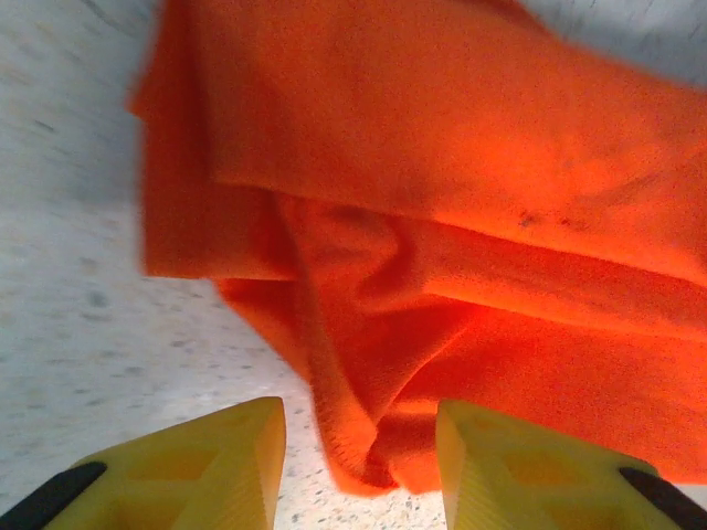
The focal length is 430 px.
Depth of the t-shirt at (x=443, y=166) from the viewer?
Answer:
12.8 cm
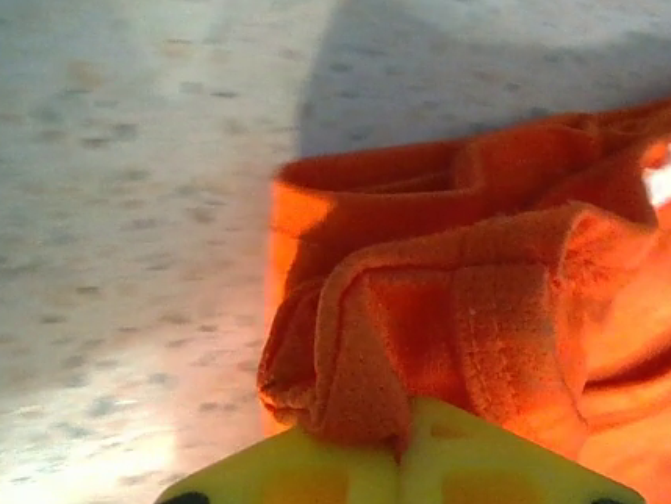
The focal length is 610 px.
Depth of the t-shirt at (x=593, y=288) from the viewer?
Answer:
12.7 cm
